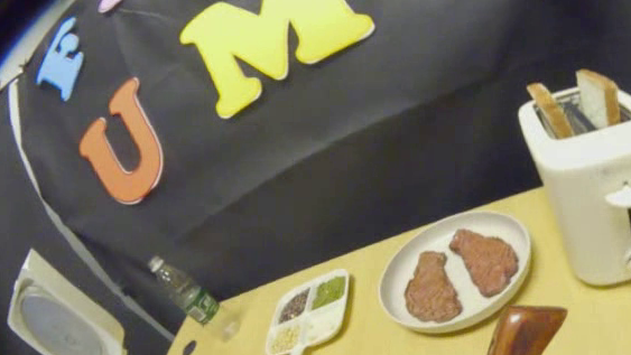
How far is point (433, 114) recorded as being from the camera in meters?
0.605

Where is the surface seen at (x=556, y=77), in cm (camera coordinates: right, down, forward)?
(37.4, -22.0, 50.2)

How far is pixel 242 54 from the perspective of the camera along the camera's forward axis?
70.6 centimetres

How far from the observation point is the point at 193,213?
86.0cm

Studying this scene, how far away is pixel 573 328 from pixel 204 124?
0.782 metres

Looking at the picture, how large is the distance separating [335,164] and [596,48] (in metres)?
0.530

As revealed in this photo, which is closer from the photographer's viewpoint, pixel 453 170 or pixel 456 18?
pixel 456 18

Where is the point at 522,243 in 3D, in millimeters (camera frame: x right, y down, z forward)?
(235, 82, 358)

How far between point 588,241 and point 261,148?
2.059ft

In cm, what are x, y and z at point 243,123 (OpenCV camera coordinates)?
(-15.8, -13.0, 74.6)

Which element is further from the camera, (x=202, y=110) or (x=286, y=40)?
(x=202, y=110)

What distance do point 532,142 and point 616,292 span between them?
18.2 cm

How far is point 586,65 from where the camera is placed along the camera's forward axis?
47.3 centimetres

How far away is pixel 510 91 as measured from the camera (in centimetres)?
54.1

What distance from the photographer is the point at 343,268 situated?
608mm

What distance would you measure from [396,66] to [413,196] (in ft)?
0.911

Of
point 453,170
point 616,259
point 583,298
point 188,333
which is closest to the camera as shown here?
point 616,259

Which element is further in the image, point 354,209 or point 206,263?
point 206,263

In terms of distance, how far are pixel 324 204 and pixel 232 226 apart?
0.245 m

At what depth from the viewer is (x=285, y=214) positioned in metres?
0.776

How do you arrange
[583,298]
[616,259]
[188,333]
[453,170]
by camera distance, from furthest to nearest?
[188,333], [453,170], [583,298], [616,259]

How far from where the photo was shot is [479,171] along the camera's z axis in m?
0.604

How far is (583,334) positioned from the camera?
0.216 m
